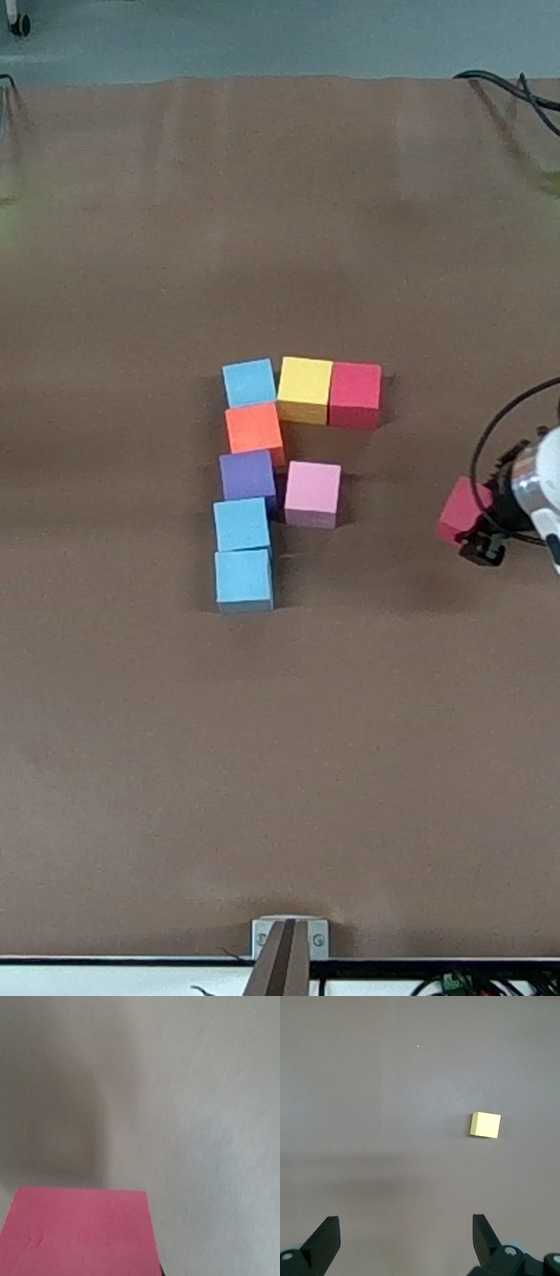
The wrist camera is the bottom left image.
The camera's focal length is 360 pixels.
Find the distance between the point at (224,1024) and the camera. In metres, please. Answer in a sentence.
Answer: The camera is separated from the point at (224,1024) by 0.192 metres.
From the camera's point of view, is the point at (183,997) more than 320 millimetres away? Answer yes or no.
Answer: no
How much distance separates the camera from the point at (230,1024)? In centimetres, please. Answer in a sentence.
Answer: From the viewpoint of this photo, the point at (230,1024) is 19.2 centimetres away.
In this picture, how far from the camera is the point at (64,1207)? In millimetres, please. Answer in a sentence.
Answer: The range from the camera to the point at (64,1207) is 141 millimetres.
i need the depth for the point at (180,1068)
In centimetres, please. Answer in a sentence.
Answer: Measured from the camera, the point at (180,1068) is 19.9 centimetres away.
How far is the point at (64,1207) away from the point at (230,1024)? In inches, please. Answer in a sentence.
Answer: A string stretched from the point at (64,1207) to the point at (230,1024) would measure 4.9 inches.
